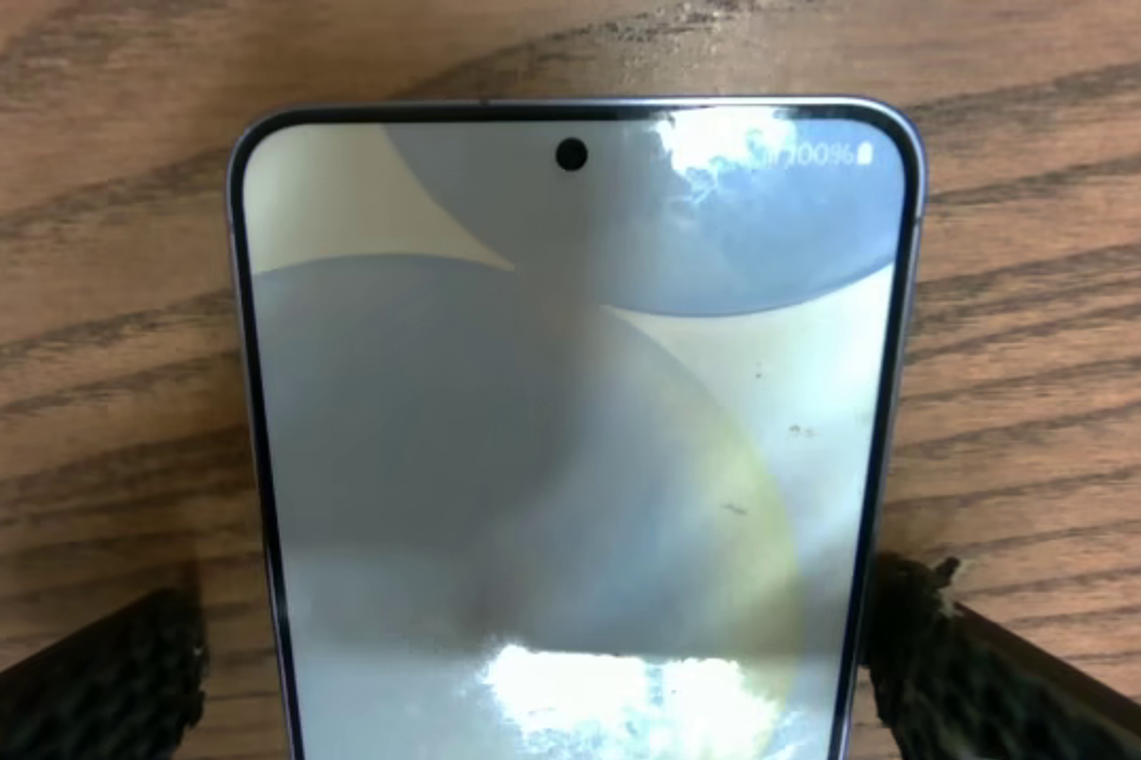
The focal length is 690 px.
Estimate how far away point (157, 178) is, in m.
0.08
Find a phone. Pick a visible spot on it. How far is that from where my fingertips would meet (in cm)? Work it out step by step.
Where the fingertips would meet: pixel (509, 625), depth ≈ 9.5 cm
Phone: pixel (572, 293), depth ≈ 7.6 cm
Forward = object depth − fingertip depth = 7.6 − 9.5 = -1.9 cm
Right of the fingertips ≈ 0.7 cm
Down from the fingertips ≈ -4.4 cm
Straight-line distance = √(forward² + right² + down²) = √((-1.9)² + 0.7² + (-4.4)²) = 4.8 cm
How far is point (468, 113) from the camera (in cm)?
7.2
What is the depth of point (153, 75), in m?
0.08
